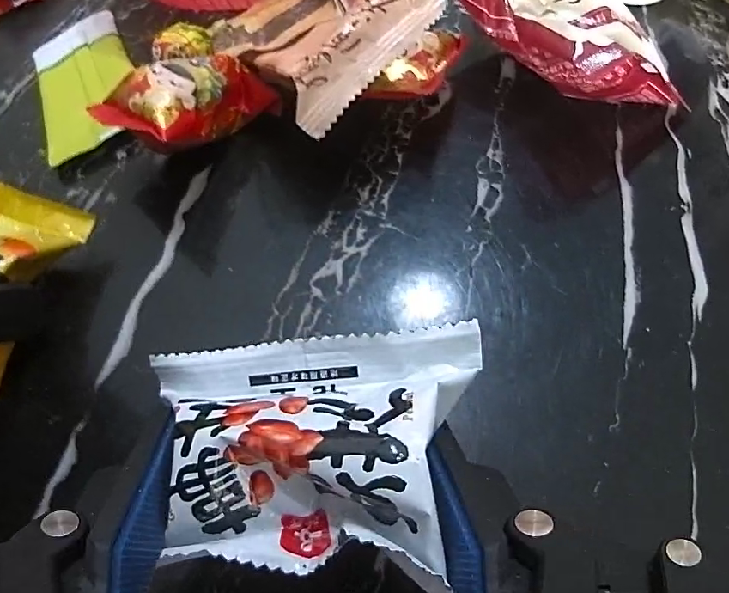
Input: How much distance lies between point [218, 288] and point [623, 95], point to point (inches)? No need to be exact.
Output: About 7 inches
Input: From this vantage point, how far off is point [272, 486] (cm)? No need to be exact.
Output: About 9 centimeters
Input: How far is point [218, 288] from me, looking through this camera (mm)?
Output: About 161 millimeters
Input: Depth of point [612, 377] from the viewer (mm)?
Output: About 145 millimeters
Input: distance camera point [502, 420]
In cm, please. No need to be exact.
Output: About 14 centimeters
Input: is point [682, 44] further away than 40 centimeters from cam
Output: No
